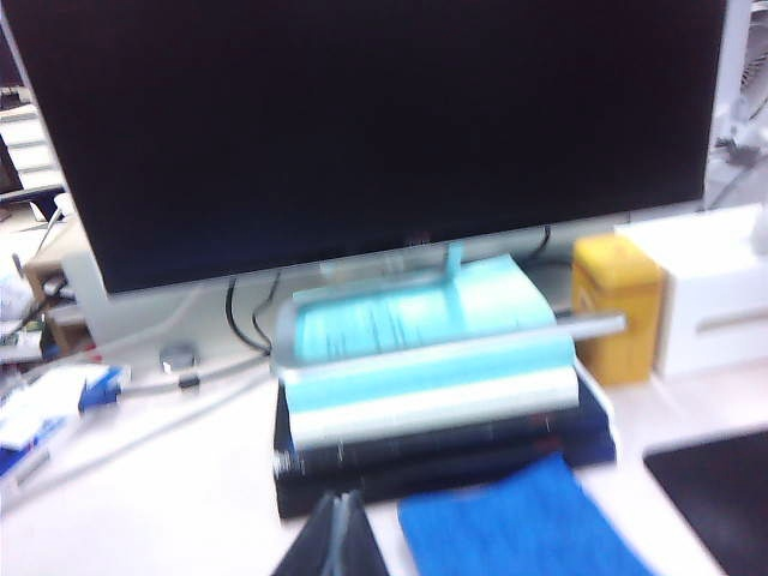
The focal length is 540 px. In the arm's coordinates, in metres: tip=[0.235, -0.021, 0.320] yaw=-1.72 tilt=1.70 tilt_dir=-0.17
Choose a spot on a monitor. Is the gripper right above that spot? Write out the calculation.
Monitor: pixel (360, 133)
Where the gripper would land: below the picture
Offset right in the picture ~ -0.022 m
Offset up in the picture ~ 0.377 m
Picture right, in the arm's axes = (cos(yaw), sin(yaw)) = (cos(-1.72), sin(-1.72)) = (-0.149, -0.989)
Picture up, in the arm's axes = (-sin(yaw), cos(yaw)) = (0.989, -0.149)
Move = offset right * picture right + offset up * picture up = -0.022 * (-0.149, -0.989) + 0.377 * (0.989, -0.149) = (0.376, -0.034) m
Goal = tip + move = (0.235, -0.021) + (0.376, -0.034) = (0.611, -0.055) m
Length of the move = sqrt(0.376**2 + (-0.034)**2) = 0.378 m
Lined up (within 0.02 m)? 0.378 >= 0.02, so no
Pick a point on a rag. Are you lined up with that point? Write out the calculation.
Rag: pixel (521, 526)
Where the gripper would land: below the picture
Offset right in the picture ~ 0.067 m
Offset up in the picture ~ 0.241 m
Picture right, in the arm's axes = (cos(yaw), sin(yaw)) = (cos(-1.72), sin(-1.72)) = (-0.149, -0.989)
Picture up, in the arm's axes = (-sin(yaw), cos(yaw)) = (0.989, -0.149)
Move = offset right * picture right + offset up * picture up = 0.067 * (-0.149, -0.989) + 0.241 * (0.989, -0.149) = (0.228, -0.102) m
Goal = tip + move = (0.235, -0.021) + (0.228, -0.102) = (0.463, -0.123) m
Length of the move = sqrt(0.228**2 + (-0.102)**2) = 0.250 m
Lined up (within 0.02 m)? 0.250 >= 0.02, so no
